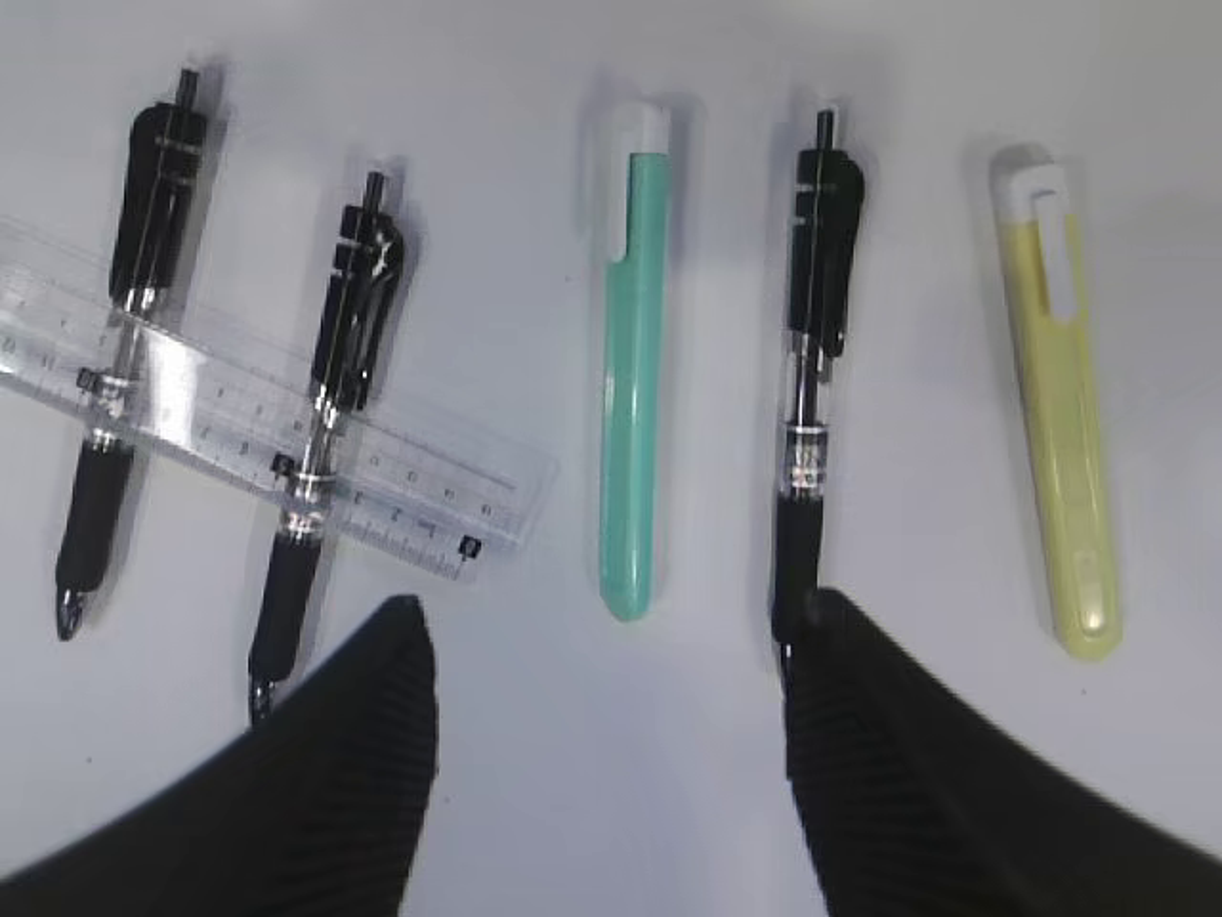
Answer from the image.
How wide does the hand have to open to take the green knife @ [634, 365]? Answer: I'd put it at 1.5 cm.
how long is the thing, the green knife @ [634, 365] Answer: About 12.8 cm.
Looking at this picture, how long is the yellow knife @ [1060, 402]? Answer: That's around 13.2 cm.
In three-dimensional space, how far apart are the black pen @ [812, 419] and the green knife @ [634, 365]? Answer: Estimated: 4.6 cm.
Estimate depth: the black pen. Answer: Around 23.2 cm.
